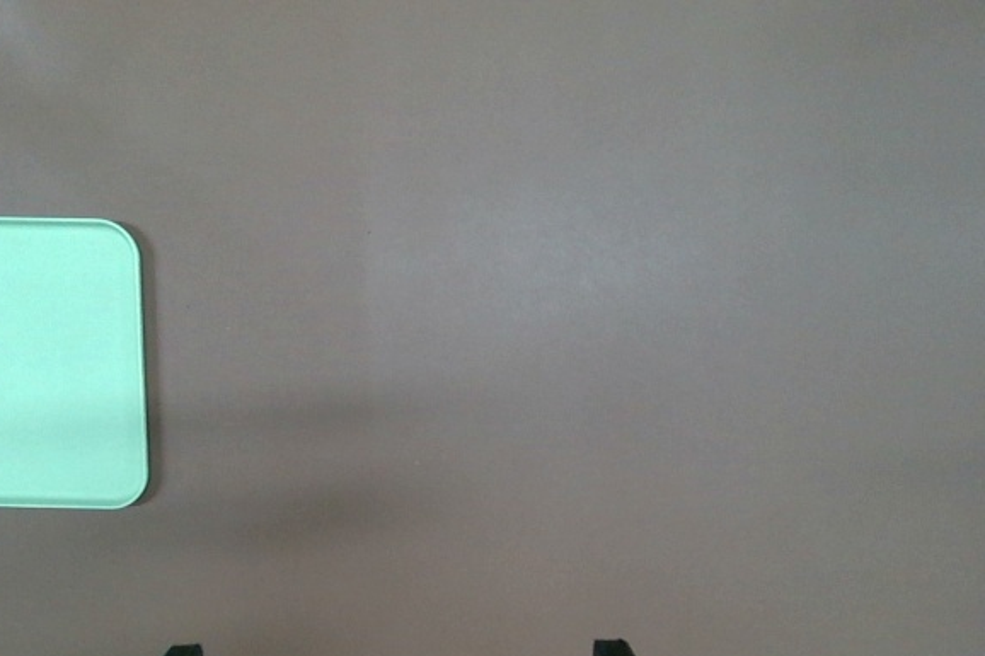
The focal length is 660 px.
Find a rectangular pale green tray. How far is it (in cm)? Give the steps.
Position in the image: (17, 310)
Opposite edges: (21, 218), (21, 505)
Size in the image = 505 − 218 = 287 px
True size ≈ 26.7 cm
Depth = focal length × true size / size in the image = 660 × 26.7 / 287 = 61.4 cm
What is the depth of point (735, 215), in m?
0.588
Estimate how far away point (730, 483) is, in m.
0.622
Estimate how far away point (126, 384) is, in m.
0.608
